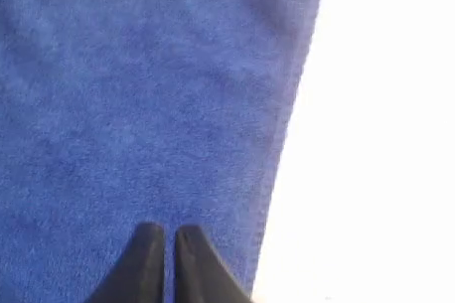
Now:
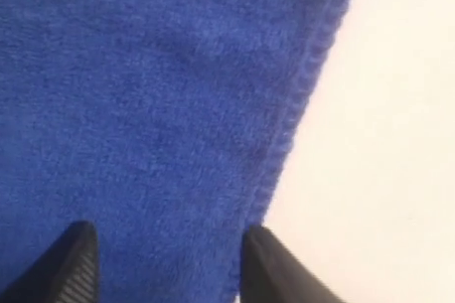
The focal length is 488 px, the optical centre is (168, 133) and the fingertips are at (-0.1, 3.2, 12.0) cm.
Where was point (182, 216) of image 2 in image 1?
[226, 186]
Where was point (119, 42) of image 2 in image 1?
[183, 75]
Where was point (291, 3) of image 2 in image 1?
[279, 49]
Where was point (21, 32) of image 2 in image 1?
[122, 71]
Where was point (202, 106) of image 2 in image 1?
[233, 112]
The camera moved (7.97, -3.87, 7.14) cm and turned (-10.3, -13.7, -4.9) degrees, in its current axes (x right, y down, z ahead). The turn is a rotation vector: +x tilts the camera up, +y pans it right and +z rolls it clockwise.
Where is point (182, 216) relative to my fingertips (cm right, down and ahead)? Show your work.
Same point in image 1: (226, 186)
Lens distortion: small
Without the rotation = (226, 186) rotated by (10.3, 13.7, 4.9) degrees = (349, 108)
Disparity in x = 349 - 182 = 167 px
Pixels from centre = 349 - 168 = 181 px
Depth = (focal length * move right - pixels from centre * move ahead) / disparity = (488 * 7.97 - 181 * 7.14) / 167 = (3889.36 - 1292.34) / 167 = 2597.02 / 167 = 15.6 cm
Right of the camera = (x - centre x) * depth / focal length = (182 - 168) * 15.6 / 488 = 0.4 cm
Down from the camera = (y - centre y) * depth / focal length = (216 - 133) * 15.6 / 488 = 2.7 cm
Offset = (right, down, depth) - fingertips = (0.4, 2.7, 15.6) - (-0.1, 3.2, 12.0) = (0.5, -0.5, 3.6) cm
Between the fingers? no
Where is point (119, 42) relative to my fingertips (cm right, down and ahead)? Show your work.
Same point in image 1: (183, 75)
Lens distortion: small
Without the rotation = (183, 75) rotated by (10.3, 13.7, 4.9) degrees = (316, -15)
Disparity in x = 316 - 119 = 197 px
Pixels from centre = 316 - 168 = 148 px
Depth = (focal length * move right - pixels from centre * move ahead) / disparity = (488 * 7.97 - 148 * 7.14) / 197 = (3889.36 - 1056.72) / 197 = 2832.64 / 197 = 14.4 cm
Right of the camera = (x - centre x) * depth / focal length = (119 - 168) * 14.4 / 488 = -1.4 cm
Down from the camera = (y - centre y) * depth / focal length = (42 - 133) * 14.4 / 488 = -2.7 cm
Offset = (right, down, depth) - fingertips = (-1.4, -2.7, 14.4) - (-0.1, 3.2, 12.0) = (-1.3, -5.9, 2.4) cm
Between the fingers? no
